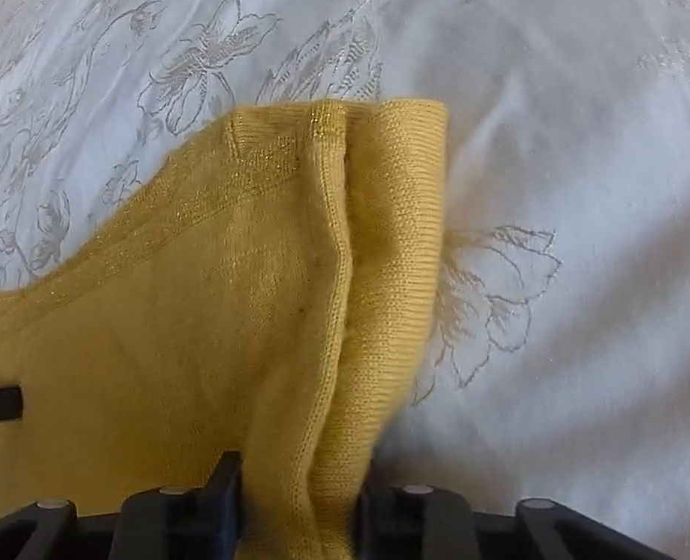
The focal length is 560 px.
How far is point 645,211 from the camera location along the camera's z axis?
0.356 ft

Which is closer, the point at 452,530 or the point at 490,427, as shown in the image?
the point at 452,530

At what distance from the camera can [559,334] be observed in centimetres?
11.3

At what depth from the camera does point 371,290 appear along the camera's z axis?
0.374 feet

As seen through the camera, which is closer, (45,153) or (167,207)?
(167,207)

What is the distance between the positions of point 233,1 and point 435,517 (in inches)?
8.95

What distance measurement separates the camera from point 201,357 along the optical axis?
156 millimetres

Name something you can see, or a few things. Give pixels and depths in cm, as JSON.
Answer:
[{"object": "garment", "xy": [171, 327], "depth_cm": 16.9}, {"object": "white bedspread", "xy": [626, 162], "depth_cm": 11.3}]

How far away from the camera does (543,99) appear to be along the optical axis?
129 millimetres

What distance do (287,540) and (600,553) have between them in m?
0.062

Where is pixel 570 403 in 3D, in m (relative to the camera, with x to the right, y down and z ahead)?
(0.047, 0.025, 0.107)

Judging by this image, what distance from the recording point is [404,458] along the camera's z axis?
0.399 feet

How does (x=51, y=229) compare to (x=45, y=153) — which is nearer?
(x=51, y=229)

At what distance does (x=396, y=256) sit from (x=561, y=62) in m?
0.070

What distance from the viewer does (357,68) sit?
0.544ft

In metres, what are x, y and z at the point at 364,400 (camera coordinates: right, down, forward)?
(0.004, 0.024, 0.109)

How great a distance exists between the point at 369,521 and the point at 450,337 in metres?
0.046

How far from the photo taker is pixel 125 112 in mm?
255
